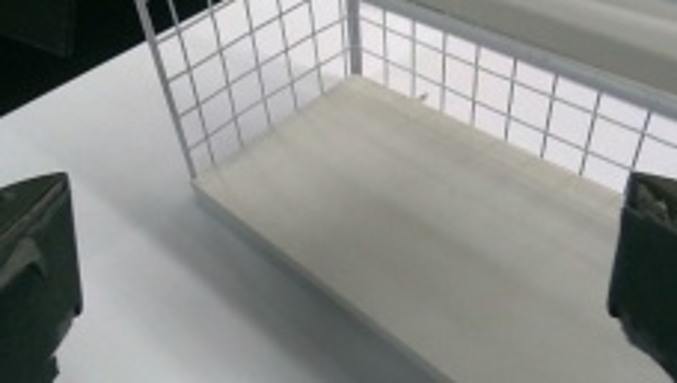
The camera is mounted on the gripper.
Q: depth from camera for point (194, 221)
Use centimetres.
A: 40.3 cm
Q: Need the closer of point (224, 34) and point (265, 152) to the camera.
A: point (265, 152)
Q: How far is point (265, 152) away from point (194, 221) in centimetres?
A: 6.4 cm
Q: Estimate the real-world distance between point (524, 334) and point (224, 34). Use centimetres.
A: 37.6 cm
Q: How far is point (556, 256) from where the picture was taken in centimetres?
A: 34.0 cm
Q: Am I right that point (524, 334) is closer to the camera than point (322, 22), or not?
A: yes
